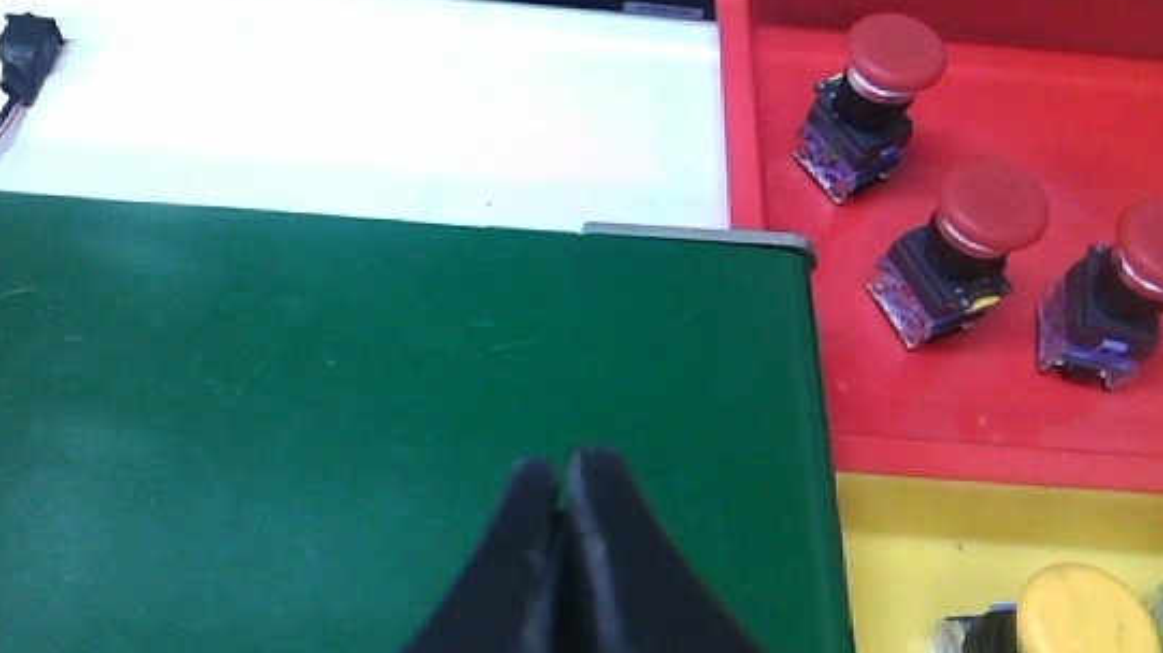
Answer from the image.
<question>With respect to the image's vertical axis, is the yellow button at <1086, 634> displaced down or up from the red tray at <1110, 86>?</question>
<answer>down</answer>
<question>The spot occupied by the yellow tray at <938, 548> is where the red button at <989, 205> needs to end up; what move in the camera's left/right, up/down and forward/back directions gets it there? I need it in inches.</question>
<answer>left by 0.5in; down by 4.7in; forward by 0.5in</answer>
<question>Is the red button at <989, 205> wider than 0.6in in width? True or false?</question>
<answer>true</answer>
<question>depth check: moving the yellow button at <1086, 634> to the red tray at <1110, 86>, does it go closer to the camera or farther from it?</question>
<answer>farther</answer>
